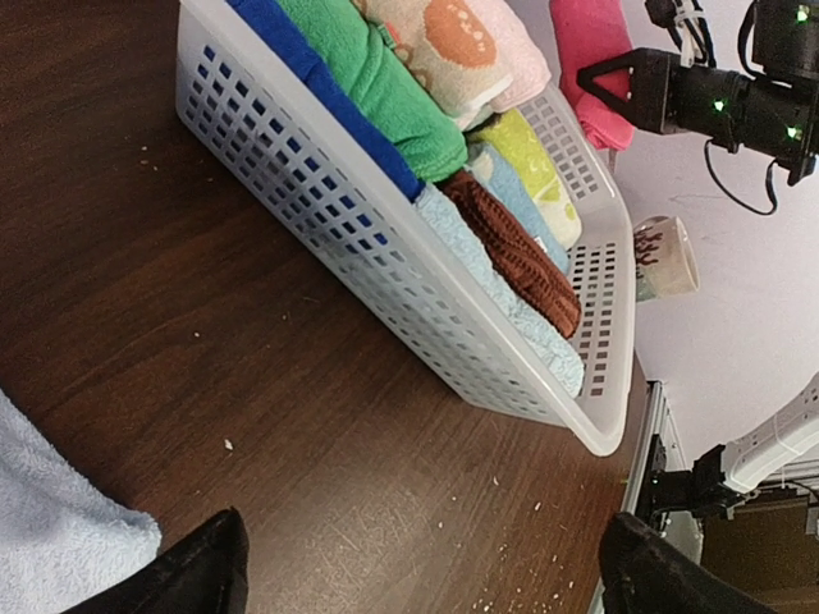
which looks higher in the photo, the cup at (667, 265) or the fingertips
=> The cup at (667, 265) is higher in the photo.
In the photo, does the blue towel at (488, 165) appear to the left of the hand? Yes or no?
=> no
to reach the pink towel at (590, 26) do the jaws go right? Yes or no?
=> yes
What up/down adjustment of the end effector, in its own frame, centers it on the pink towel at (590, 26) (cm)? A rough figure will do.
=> Go 20 cm up.
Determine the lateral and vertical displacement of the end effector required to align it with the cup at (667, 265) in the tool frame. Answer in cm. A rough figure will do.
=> To center the cup at (667, 265) on the tool axis, the gripper moves 27 cm to the right and 3 cm down.
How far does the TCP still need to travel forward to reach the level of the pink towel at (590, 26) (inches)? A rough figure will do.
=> Something like 12 in.
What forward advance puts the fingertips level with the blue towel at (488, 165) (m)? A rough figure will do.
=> It's 0.24 m.
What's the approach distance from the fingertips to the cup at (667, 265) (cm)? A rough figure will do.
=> The cup at (667, 265): 35 cm.
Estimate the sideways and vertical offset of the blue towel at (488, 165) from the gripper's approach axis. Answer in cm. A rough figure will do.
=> It's 4 cm to the right and 7 cm up in the gripper's frame.
